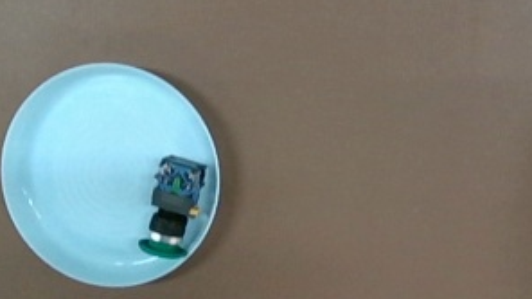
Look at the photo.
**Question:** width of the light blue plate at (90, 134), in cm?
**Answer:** roughly 18.1 centimetres

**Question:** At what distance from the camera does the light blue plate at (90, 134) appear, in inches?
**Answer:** roughly 22.8 inches

